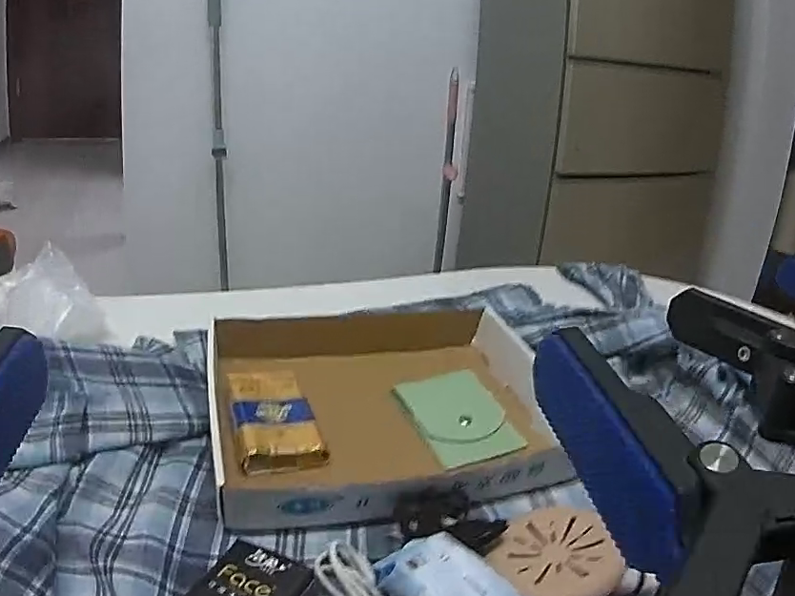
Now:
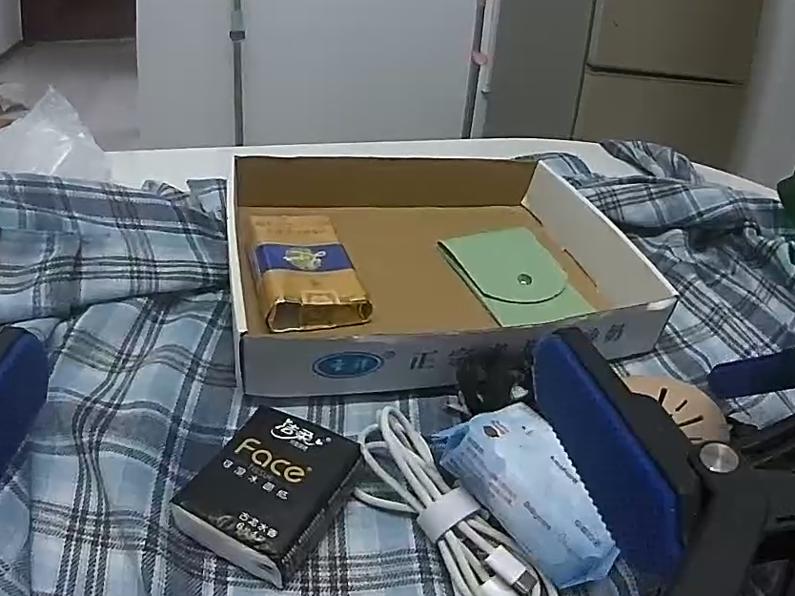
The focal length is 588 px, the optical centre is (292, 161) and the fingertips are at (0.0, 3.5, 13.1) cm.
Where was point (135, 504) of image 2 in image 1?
out of view
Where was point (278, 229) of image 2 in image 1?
[251, 386]
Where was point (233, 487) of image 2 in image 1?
out of view
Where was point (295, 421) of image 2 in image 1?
[264, 550]
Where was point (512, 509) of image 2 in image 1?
out of view
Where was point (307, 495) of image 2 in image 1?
out of view
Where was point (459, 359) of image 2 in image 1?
[395, 500]
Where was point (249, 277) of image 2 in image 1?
[227, 431]
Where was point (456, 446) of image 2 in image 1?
[388, 573]
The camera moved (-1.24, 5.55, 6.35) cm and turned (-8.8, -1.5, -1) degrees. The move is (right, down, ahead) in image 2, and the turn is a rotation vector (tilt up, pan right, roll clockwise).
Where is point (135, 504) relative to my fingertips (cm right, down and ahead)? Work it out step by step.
In image 1: out of view, so can't triangulate
Estimated depth ≈ 18.3 cm
Right of the camera ≈ -5.7 cm
Down from the camera ≈ 12.6 cm
Offset = (right, down, depth) - fingertips = (-5.7, 12.6, 18.3) - (0.0, 3.5, 13.1) = (-5.7, 9.1, 5.2) cm
Between the fingers? no
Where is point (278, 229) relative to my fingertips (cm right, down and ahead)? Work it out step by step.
In image 1: (251, 386)
Lens distortion: too large to triangulate
Estimated depth ≈ 35.3 cm
Right of the camera = (x - centre x) * depth / focal length = (278 - 292) * 35.3 / 588 = -0.8 cm
Down from the camera = (y - centre y) * depth / focal length = (229 - 161) * 35.3 / 588 = 4.1 cm
Offset = (right, down, depth) - fingertips = (-0.8, 4.1, 35.3) - (0.0, 3.5, 13.1) = (-0.8, 0.6, 22.2) cm
Between the fingers? no
